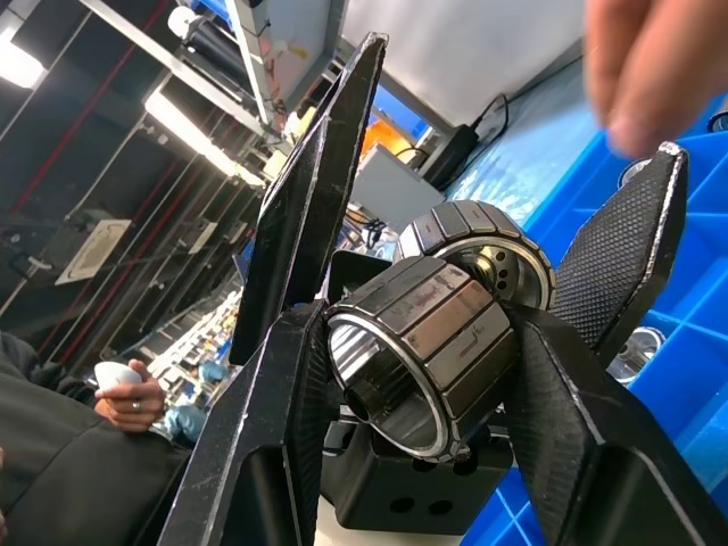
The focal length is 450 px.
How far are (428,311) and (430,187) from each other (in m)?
0.830

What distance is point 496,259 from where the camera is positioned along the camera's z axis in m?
0.100

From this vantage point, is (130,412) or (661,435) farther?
(130,412)

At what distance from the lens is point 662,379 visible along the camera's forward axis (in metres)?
0.184

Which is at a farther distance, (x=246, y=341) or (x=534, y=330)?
(x=246, y=341)

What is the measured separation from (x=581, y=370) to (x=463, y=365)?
0.018 meters

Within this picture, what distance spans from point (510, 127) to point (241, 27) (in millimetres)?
486

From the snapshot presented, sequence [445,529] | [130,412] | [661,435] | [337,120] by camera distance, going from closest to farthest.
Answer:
[661,435] < [337,120] < [445,529] < [130,412]

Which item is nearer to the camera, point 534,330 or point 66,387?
point 534,330

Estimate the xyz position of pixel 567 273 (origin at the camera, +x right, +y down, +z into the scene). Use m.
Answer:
(0.054, -0.001, 0.116)

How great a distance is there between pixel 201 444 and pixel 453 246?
61 mm

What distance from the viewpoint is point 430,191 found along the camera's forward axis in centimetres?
88.4

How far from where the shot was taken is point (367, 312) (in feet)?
0.265

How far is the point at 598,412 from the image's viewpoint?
0.204ft

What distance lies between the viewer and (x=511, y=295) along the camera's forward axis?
0.337ft

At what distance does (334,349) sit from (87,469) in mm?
742

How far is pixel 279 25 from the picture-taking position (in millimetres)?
677

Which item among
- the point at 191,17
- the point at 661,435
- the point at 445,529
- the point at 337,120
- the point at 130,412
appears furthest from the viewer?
the point at 191,17

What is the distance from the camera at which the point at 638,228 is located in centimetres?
9.9

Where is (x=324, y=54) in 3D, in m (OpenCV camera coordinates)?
(-0.090, -0.577, 1.153)

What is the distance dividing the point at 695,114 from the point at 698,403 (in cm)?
13.5

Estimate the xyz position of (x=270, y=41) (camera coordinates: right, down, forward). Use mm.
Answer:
(-137, -361, 682)

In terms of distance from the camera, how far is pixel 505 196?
585 mm
